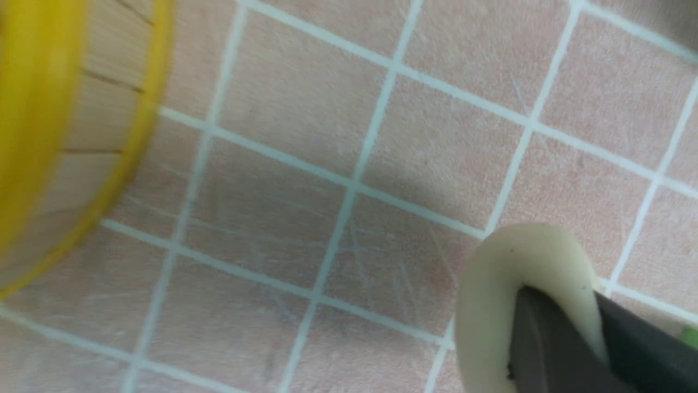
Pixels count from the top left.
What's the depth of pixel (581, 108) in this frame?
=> Somewhere near 175 millimeters.
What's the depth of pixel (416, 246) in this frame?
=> Somewhere near 177 millimeters.
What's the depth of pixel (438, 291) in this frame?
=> Somewhere near 180 millimeters.
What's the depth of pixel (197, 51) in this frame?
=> Somewhere near 162 millimeters.
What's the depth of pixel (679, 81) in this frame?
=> Somewhere near 176 millimeters.
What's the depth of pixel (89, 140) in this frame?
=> Somewhere near 124 millimeters.
